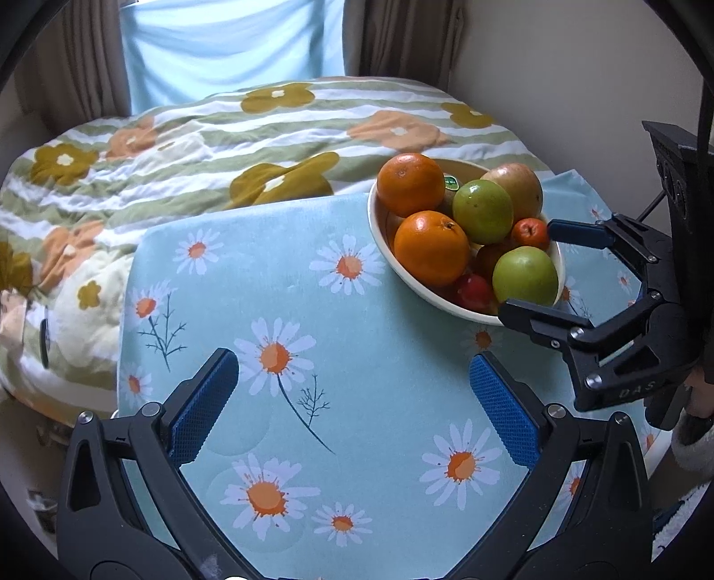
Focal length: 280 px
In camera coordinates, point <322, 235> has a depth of 25 cm.
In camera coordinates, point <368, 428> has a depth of 16 cm.
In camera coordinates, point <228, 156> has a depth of 62 cm.
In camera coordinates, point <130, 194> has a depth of 53 cm.
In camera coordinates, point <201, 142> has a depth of 64 cm.
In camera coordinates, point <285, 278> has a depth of 22 cm.
